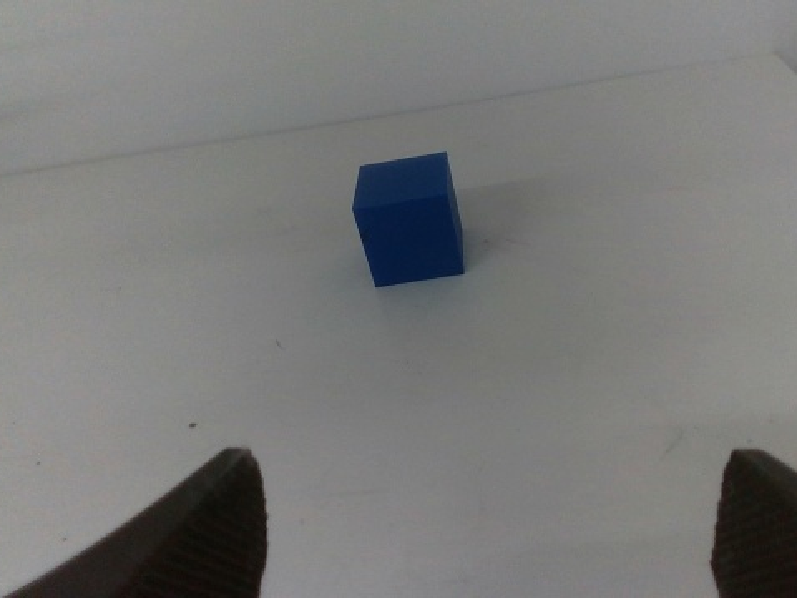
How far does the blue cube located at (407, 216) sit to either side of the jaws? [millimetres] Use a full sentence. Laterally, the blue cube located at (407, 216) lies away from the gripper tips by 32 millimetres to the left.
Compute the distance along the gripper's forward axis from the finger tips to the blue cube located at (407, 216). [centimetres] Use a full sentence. Ignoring sideways offset, the blue cube located at (407, 216) is ahead of the fingertips along the tool axis by 28.6 centimetres.
